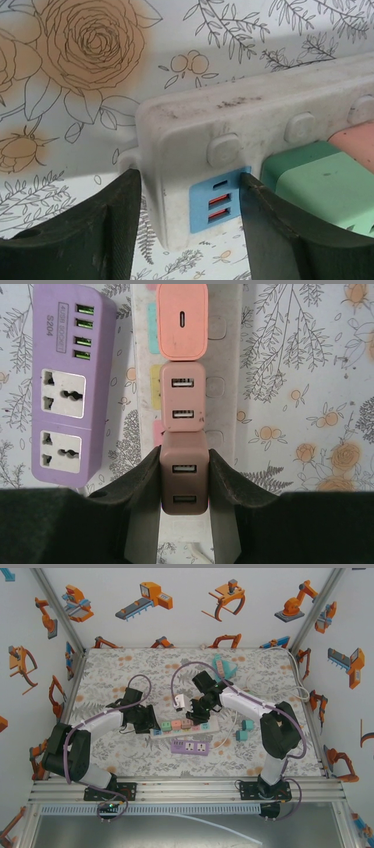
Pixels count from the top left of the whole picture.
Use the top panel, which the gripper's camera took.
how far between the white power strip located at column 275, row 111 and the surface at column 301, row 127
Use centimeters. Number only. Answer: 1.9
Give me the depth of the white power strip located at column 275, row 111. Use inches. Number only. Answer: 5.3
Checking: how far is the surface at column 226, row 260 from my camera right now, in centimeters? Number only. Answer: 24.6
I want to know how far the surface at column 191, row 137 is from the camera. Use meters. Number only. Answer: 0.122
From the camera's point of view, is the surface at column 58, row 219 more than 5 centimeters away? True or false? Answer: True.
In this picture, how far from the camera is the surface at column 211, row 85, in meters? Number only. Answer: 0.150
